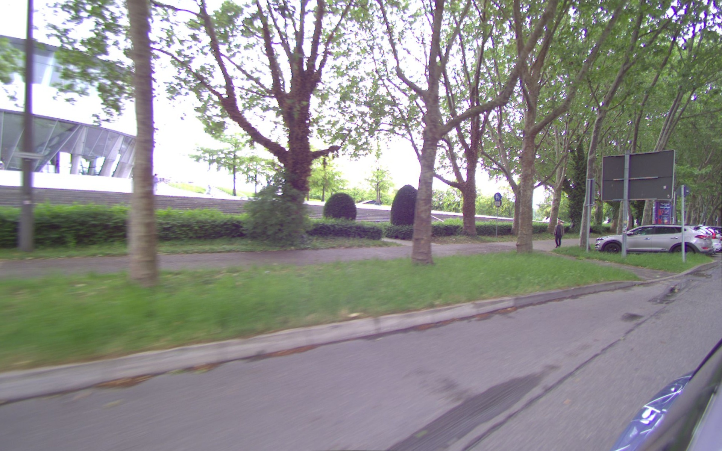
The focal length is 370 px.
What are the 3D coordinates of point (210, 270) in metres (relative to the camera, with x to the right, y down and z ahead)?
(-3.12, 1.01, 7.99)

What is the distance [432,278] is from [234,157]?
37022mm

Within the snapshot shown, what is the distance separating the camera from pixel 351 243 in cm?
1662

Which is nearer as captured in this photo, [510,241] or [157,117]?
[157,117]

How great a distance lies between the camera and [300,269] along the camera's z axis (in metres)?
8.96

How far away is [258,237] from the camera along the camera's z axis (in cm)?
1458

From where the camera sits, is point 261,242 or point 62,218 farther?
point 261,242

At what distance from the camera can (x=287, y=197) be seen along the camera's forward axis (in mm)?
14415

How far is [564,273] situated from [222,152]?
3534 centimetres

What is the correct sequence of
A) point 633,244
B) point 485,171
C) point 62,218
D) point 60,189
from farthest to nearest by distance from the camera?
point 485,171, point 60,189, point 633,244, point 62,218

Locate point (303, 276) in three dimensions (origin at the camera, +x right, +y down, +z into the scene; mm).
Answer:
(-1000, 992, 7035)

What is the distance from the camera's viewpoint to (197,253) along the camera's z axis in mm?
11733

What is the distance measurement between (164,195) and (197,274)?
65.0ft

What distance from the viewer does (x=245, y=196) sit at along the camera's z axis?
48.7 ft

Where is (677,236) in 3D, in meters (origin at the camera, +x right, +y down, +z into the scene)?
(14.38, 0.68, 16.71)

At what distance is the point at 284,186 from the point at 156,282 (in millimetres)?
9612

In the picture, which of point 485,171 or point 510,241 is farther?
point 485,171

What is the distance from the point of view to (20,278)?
5977mm

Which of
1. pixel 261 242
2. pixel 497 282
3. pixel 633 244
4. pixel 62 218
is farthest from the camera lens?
pixel 633 244

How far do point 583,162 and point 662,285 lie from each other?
3409 centimetres

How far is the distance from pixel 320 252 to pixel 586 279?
8.29 m

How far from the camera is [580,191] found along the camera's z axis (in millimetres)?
38518

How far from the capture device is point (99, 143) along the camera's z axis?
207 ft
